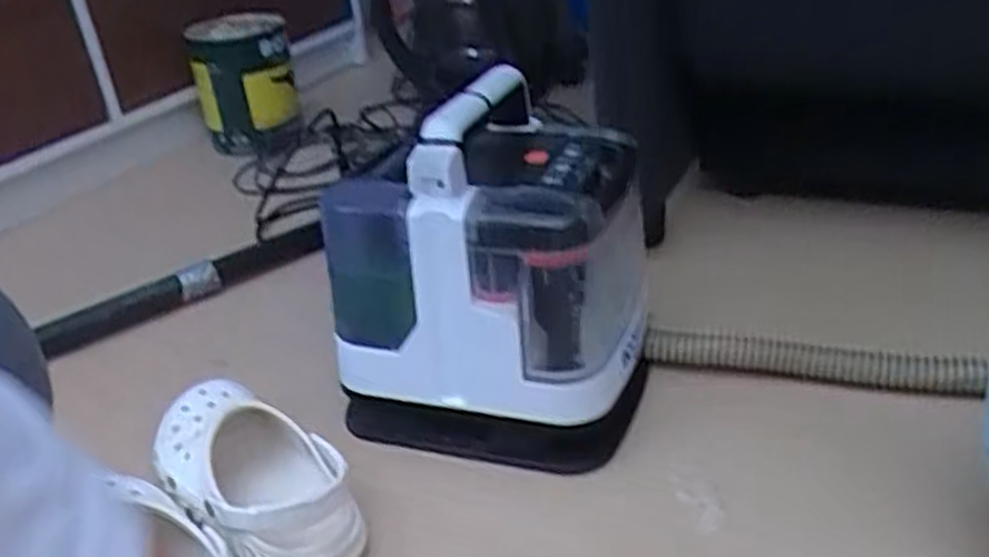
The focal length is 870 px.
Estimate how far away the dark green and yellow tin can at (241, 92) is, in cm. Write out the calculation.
Endpoints: (233, 13), (261, 155)
Physical size ≈ 20.8 cm
Apparent size = √((261 - 233)² + (155 - 13)²) = 145 px
Depth = focal length · physical size / apparent size = 870 · 20.8 / 145 = 124.8 cm
